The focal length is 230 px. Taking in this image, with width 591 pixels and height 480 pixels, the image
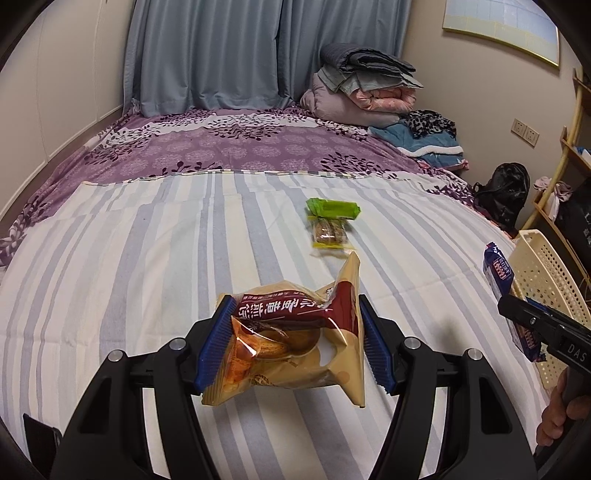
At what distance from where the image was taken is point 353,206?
318 mm

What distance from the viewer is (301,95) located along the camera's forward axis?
1.312 m

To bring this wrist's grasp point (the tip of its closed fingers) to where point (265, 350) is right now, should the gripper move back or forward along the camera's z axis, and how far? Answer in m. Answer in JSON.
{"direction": "back", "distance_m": 0.041}

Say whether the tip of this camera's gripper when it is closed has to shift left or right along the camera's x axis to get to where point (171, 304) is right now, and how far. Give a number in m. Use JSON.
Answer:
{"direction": "left", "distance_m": 0.127}

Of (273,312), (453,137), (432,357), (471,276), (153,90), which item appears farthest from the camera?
(453,137)

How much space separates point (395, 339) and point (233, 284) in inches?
7.69

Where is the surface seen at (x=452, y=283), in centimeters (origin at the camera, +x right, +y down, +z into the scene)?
(23.7, 6.1, 27.5)

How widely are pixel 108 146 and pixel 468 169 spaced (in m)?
1.882

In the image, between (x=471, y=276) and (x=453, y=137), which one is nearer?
(x=471, y=276)

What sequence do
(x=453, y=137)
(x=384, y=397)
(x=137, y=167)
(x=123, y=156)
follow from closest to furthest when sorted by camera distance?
(x=384, y=397)
(x=137, y=167)
(x=123, y=156)
(x=453, y=137)

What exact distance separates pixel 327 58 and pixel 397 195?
1.152m

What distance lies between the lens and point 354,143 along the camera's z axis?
96.8cm

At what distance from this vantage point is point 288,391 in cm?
16.3

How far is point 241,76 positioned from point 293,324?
142.6cm

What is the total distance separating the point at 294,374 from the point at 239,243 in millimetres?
228

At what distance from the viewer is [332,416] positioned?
0.148 metres

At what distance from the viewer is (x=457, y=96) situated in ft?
3.026

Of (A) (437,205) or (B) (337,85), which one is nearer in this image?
(A) (437,205)

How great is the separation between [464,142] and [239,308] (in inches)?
60.44

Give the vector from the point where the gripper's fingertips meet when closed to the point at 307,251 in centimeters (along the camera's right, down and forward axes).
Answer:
(1.9, -2.2, 16.4)

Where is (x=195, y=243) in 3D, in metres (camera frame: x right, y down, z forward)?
(-0.129, 0.001, 0.282)

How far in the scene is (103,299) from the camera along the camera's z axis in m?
0.188

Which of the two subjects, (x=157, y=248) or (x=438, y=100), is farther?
(x=438, y=100)

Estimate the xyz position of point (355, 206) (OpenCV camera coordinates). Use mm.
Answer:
(91, -52, 320)

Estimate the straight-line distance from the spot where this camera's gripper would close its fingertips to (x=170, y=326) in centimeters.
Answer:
14.1

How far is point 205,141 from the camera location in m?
0.740

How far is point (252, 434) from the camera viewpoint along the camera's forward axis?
12.9 centimetres
